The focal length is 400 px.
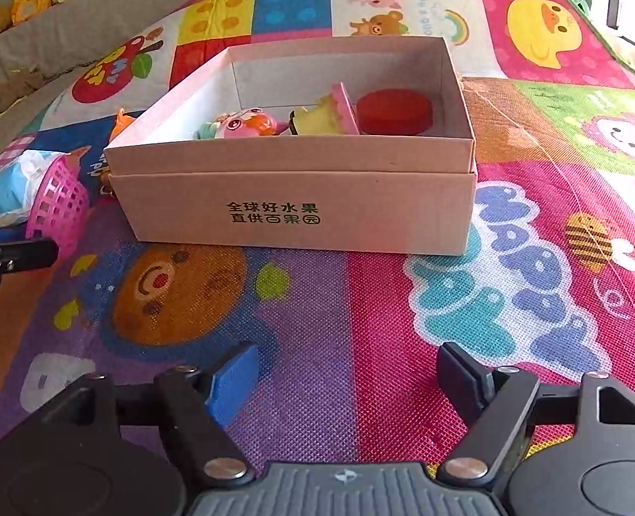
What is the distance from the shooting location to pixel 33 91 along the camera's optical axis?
1102mm

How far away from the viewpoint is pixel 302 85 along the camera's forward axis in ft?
1.142

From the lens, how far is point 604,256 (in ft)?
0.617

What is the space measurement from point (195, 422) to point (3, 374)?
19.6 cm

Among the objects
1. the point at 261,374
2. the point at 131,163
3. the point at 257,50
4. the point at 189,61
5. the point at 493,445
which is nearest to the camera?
the point at 493,445

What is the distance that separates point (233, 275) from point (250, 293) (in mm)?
17

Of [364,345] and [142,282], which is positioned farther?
[142,282]

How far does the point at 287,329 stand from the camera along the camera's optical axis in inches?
7.35

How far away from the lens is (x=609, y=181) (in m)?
0.245

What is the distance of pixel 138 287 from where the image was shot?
21.9 cm

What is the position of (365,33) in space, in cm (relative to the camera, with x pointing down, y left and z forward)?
(-26.9, -5.5, 43.4)

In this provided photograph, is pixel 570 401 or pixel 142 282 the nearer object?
pixel 570 401

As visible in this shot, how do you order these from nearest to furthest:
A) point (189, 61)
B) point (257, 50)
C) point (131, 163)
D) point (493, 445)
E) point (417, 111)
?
point (493, 445)
point (131, 163)
point (417, 111)
point (257, 50)
point (189, 61)

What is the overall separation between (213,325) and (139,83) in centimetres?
38.8

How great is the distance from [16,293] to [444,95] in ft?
1.149

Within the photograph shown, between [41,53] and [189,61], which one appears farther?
[41,53]

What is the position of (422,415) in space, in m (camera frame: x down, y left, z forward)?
(0.061, -0.040, 0.146)

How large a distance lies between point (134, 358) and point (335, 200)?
0.125m

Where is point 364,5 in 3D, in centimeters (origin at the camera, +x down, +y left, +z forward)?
(-31.6, -5.5, 44.0)

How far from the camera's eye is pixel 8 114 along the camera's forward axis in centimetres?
95.4

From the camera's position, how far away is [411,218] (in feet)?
0.630

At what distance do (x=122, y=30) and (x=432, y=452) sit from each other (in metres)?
1.412

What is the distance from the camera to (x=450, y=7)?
1.404ft
